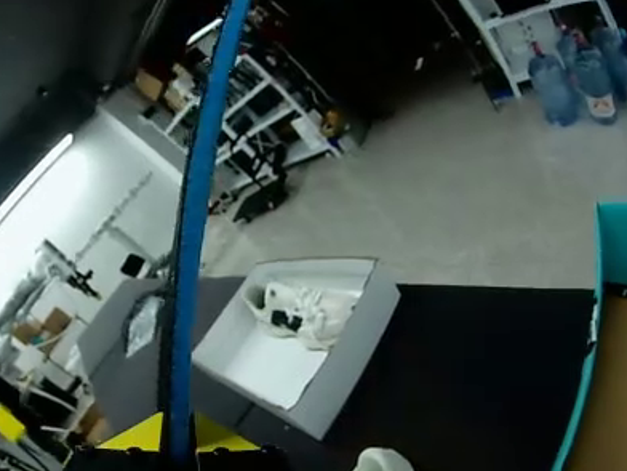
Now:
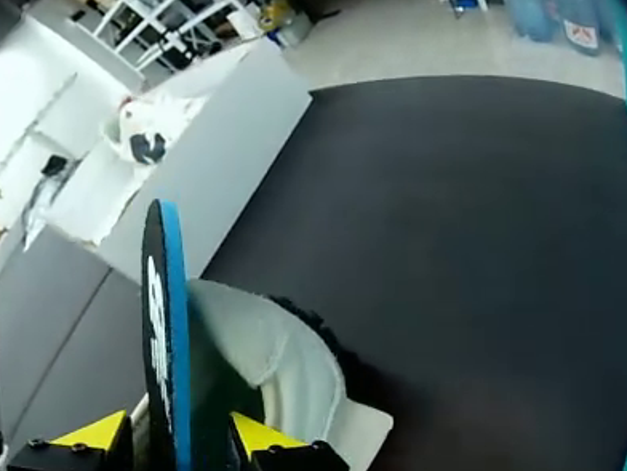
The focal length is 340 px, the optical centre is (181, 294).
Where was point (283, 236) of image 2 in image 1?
[385, 402]
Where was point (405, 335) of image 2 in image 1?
[441, 456]
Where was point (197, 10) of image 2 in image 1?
[262, 114]
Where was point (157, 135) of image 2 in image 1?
[296, 315]
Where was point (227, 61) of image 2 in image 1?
[349, 266]
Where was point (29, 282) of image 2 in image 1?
[149, 393]
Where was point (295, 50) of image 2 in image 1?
[355, 157]
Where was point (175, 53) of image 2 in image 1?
[242, 156]
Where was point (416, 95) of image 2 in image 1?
[465, 305]
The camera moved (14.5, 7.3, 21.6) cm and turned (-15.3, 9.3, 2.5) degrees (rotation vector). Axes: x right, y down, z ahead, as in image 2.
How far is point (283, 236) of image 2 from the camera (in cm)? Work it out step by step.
In image 1: (385, 402)
Lens distortion: too large to triangulate
Estimated depth ≈ 26.3 cm
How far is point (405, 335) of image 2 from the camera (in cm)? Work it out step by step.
In image 1: (441, 456)
Lens distortion: too large to triangulate
Estimated depth ≈ 15.6 cm
